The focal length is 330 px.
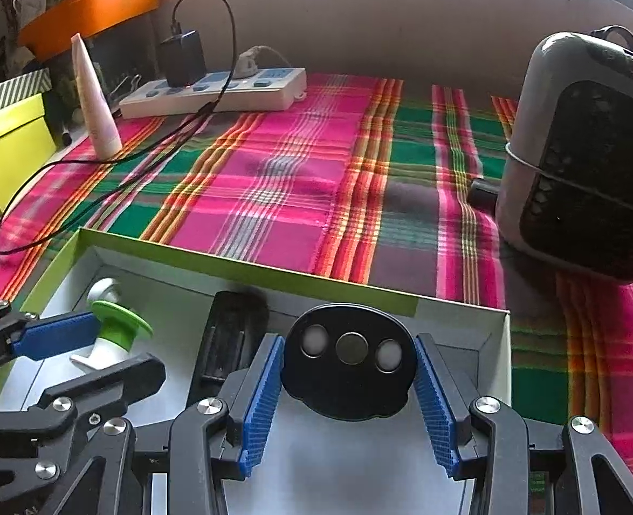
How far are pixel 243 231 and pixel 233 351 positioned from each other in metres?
0.094

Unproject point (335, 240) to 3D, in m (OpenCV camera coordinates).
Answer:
(0.011, -0.010, 0.194)

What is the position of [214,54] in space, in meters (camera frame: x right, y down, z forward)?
(-0.179, -0.340, 0.468)

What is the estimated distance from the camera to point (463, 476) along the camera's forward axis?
0.196ft

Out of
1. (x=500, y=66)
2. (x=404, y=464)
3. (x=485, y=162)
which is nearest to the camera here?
(x=404, y=464)

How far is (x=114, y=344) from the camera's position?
0.400 ft

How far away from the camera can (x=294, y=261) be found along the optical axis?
7.35 inches

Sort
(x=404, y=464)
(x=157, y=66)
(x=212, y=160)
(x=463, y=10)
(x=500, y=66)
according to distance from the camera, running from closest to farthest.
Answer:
(x=404, y=464) → (x=212, y=160) → (x=463, y=10) → (x=500, y=66) → (x=157, y=66)

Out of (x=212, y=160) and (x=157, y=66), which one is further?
(x=157, y=66)

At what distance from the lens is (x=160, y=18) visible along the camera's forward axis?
0.427 m

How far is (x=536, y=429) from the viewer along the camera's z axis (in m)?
0.063

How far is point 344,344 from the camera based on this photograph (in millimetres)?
110

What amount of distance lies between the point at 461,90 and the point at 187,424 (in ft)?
1.413

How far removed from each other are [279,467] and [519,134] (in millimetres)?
190

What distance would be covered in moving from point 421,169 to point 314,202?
8.9cm

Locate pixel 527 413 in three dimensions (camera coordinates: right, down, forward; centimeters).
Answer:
(9.4, 7.2, 11.6)

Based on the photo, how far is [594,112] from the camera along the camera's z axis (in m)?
0.095

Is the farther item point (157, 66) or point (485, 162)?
point (157, 66)

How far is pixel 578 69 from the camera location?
0.091m

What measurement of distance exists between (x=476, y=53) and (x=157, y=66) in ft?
1.760

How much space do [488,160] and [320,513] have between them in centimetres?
27.1

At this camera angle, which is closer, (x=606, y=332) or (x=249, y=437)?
(x=249, y=437)

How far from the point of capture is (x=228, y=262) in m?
0.145
